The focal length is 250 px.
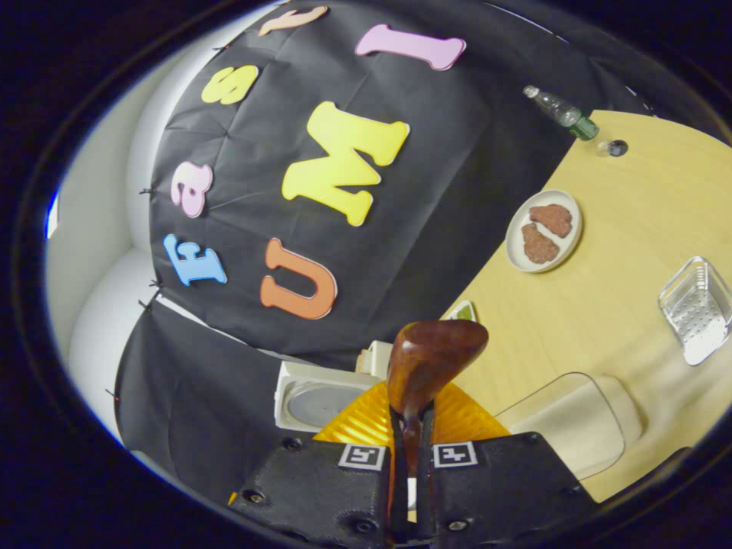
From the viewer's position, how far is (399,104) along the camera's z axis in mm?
505

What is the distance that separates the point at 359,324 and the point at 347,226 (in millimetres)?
425

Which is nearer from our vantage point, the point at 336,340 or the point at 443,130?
the point at 443,130

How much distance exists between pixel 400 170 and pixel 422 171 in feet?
0.201

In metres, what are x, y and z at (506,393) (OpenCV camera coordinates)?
(0.254, 0.258, 0.354)

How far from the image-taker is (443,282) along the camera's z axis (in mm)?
766

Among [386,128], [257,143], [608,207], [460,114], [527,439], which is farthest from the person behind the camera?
[257,143]

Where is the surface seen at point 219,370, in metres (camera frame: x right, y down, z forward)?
(-0.700, 0.484, 0.896)

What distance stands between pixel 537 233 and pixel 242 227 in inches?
36.10

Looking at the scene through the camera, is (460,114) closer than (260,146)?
Yes

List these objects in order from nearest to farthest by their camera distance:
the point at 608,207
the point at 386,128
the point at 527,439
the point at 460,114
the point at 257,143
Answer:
the point at 527,439
the point at 608,207
the point at 460,114
the point at 386,128
the point at 257,143

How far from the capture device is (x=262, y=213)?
30.57 inches

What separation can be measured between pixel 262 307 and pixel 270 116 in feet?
2.643

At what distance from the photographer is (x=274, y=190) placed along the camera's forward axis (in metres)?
0.727

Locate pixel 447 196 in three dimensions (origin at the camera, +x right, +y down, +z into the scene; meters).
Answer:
(0.219, -0.247, 0.619)

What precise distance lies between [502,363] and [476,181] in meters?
0.524

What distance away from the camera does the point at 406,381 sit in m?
0.085

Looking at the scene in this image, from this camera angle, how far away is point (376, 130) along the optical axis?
571 mm

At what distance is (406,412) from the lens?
0.314ft

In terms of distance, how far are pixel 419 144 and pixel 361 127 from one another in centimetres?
17.4

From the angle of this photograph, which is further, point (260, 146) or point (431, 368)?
point (260, 146)

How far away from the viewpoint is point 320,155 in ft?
2.118

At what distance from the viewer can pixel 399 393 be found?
0.305 feet
